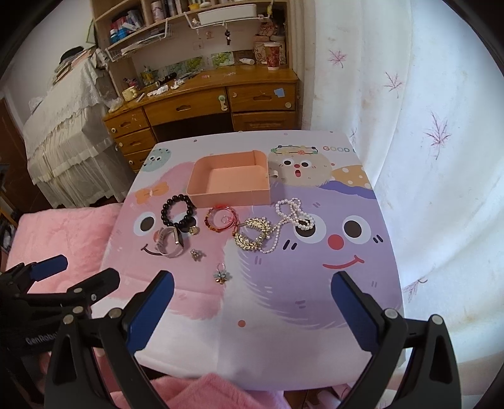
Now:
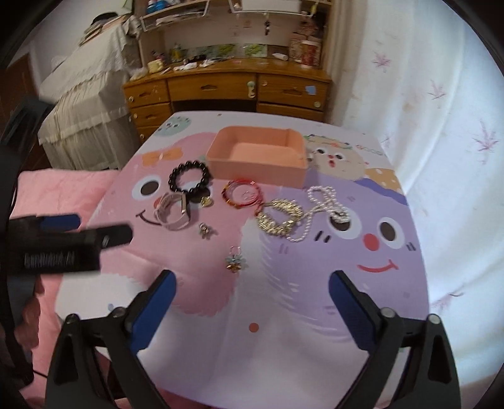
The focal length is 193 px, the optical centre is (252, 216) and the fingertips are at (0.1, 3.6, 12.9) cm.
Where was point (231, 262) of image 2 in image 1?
[218, 276]
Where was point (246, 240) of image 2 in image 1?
[228, 257]
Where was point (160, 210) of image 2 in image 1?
[159, 243]
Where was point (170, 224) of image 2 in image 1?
[169, 254]
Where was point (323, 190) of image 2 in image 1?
[289, 202]
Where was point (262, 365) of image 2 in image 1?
[252, 351]
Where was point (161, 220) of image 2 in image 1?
[161, 251]
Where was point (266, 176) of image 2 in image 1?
[238, 200]
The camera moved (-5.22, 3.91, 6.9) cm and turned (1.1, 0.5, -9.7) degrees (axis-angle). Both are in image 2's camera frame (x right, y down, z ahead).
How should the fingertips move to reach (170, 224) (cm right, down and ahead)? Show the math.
Same point in image 1: (169, 254)
Lens distortion: too large to triangulate
Estimated depth ~ 27.7 cm
Right of the camera ~ -12.6 cm
Down from the camera ~ 1.2 cm
Offset = (right, down, depth) - fingertips = (-12.6, 1.2, 27.7) - (0.1, 3.6, 12.9) = (-12.7, -2.4, 14.8) cm
If I closed now, would that point be between the fingertips? no
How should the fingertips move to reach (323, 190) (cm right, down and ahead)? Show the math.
Same point in image 1: (289, 202)
Lens distortion: too large to triangulate
Estimated depth ~ 33.1 cm
Right of the camera ~ 12.9 cm
Down from the camera ~ -4.7 cm
Offset = (right, down, depth) - fingertips = (12.9, -4.7, 33.1) - (0.1, 3.6, 12.9) = (12.8, -8.3, 20.2) cm
If I closed now, would that point be between the fingertips? no
